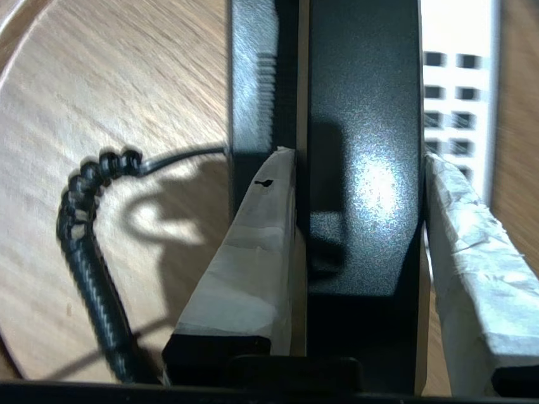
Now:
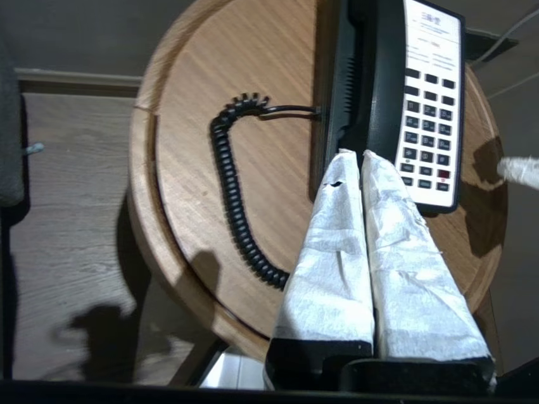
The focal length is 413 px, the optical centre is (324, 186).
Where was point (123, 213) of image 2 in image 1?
hidden
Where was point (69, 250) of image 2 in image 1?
hidden
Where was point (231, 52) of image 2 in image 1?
[89, 65]
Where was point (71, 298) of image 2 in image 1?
hidden
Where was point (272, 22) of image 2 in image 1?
out of view
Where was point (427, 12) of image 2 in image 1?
out of view
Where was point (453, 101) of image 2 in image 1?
[479, 93]
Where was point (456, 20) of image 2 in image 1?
out of view
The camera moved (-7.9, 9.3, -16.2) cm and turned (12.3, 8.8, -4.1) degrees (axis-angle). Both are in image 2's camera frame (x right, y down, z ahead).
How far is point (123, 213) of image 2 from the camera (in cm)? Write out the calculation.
Same point in image 1: hidden, so can't triangulate
Estimated depth: about 86.9 cm
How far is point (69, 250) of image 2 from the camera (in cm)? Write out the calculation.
Same point in image 1: hidden, so can't triangulate
Estimated depth: about 81.5 cm
